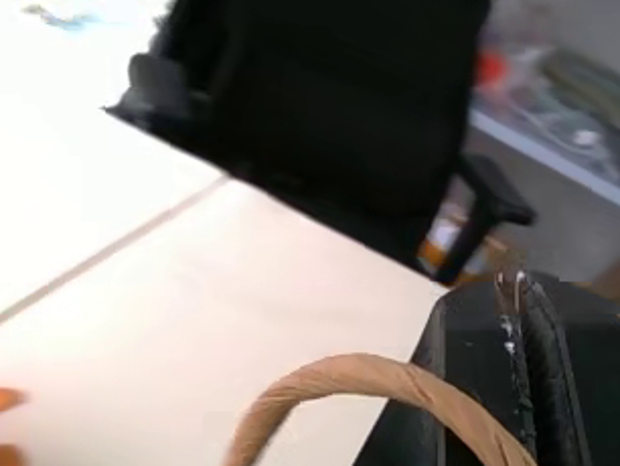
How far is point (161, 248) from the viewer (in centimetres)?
57.5

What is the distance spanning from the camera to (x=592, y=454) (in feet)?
0.195

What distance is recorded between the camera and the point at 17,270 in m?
0.491

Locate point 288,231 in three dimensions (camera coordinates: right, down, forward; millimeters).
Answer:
(-16, -1, 678)

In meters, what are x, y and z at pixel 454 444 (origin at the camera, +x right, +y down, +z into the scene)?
(0.011, 0.017, 0.062)

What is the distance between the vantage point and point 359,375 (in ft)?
0.239

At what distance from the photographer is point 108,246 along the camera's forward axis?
0.553m

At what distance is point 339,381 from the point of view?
76 mm

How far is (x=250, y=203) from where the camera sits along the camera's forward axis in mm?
698

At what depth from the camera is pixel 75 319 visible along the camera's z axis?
47.3cm

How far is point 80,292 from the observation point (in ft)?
1.624
